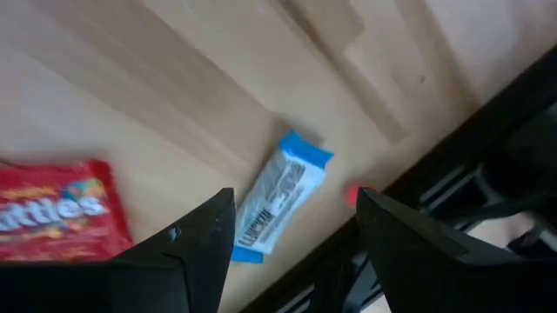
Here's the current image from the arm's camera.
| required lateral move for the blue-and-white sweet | Left |
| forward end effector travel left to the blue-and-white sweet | 4.4 centimeters |
